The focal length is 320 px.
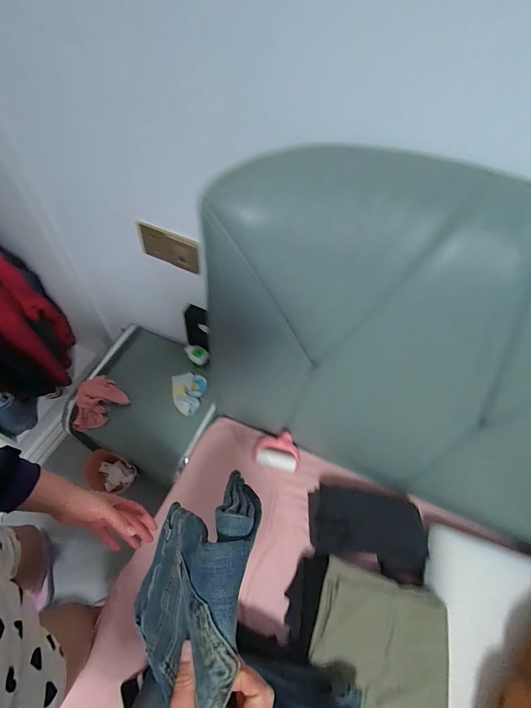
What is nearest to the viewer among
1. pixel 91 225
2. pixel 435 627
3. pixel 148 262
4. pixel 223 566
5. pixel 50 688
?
pixel 223 566

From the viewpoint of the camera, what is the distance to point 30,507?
382 mm

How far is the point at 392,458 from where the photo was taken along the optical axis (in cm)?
66.0

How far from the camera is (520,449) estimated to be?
1.756 feet

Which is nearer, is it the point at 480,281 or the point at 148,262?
the point at 480,281

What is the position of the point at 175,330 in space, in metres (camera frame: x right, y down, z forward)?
(-0.405, -0.091, 1.391)

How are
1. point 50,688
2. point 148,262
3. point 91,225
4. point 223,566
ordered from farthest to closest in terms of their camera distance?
point 148,262 → point 91,225 → point 50,688 → point 223,566

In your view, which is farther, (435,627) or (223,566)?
(435,627)

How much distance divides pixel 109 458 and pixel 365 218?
43.59 inches

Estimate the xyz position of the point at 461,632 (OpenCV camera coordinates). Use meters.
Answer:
(0.354, 0.512, 0.566)

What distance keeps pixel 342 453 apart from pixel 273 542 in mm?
259

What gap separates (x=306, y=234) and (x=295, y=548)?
647 millimetres

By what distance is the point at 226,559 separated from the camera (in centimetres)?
24.6

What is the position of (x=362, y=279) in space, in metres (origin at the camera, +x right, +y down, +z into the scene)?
(0.132, -0.099, 0.477)

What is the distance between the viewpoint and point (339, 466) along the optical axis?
810 millimetres

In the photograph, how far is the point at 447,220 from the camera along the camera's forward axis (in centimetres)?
43.3

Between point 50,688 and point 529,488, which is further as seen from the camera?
point 529,488

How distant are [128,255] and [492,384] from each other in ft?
3.382

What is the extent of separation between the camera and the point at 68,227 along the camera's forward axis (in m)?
0.942

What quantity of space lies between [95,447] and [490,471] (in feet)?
3.766

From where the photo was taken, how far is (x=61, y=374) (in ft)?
4.242

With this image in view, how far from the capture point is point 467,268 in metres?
0.442

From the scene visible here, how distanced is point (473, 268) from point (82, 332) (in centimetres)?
139.1
